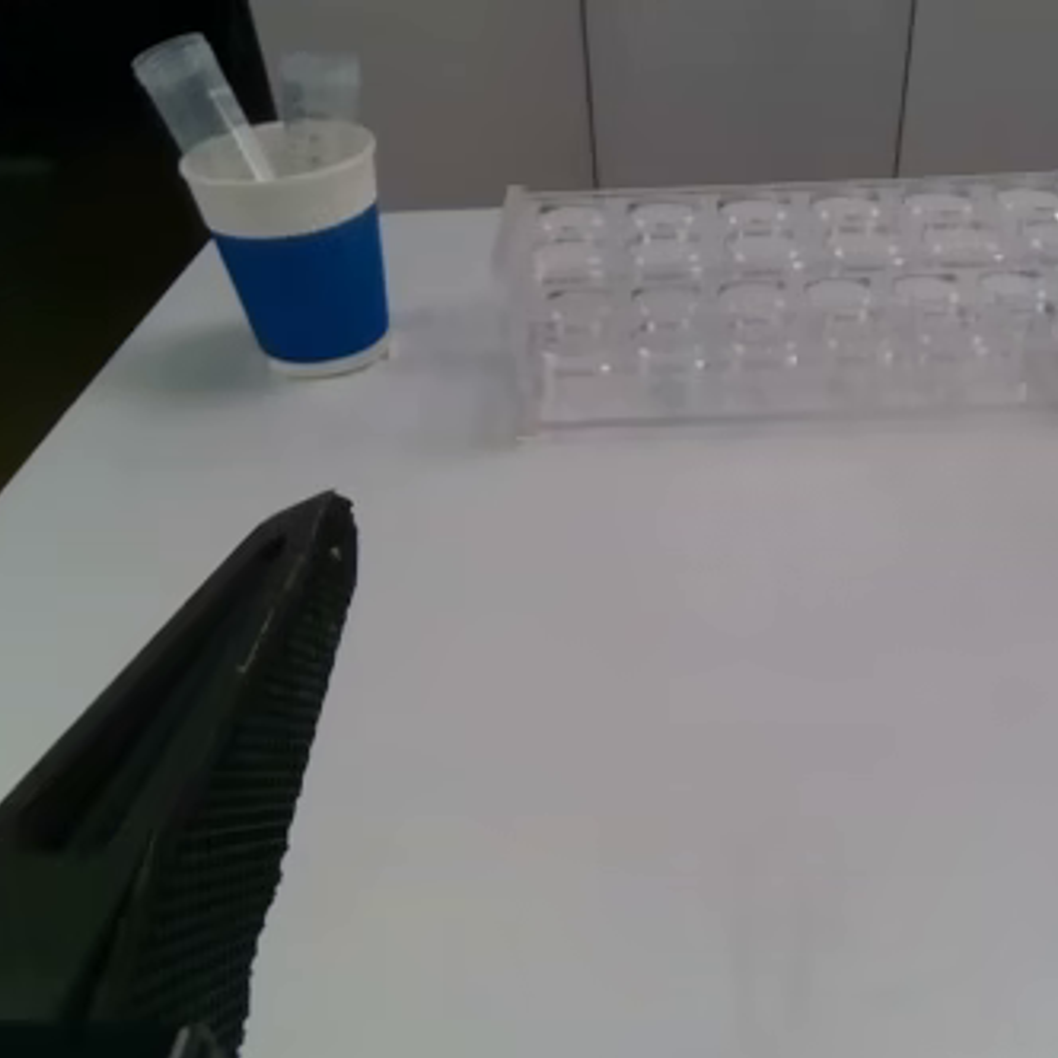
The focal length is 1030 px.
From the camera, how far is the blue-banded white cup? From the lens, the blue-banded white cup is about 16.0 inches away.
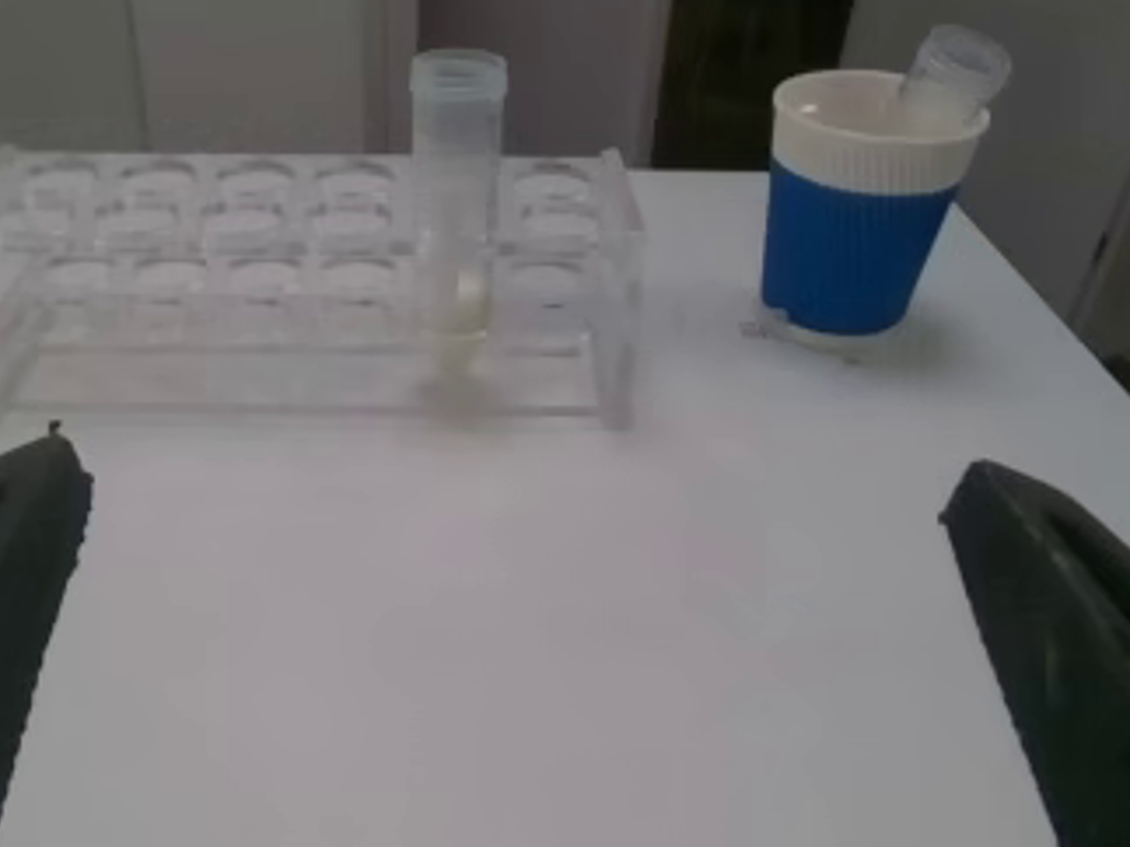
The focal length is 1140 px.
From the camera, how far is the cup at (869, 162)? From the lens, the cup at (869, 162) is about 15.9 inches away.
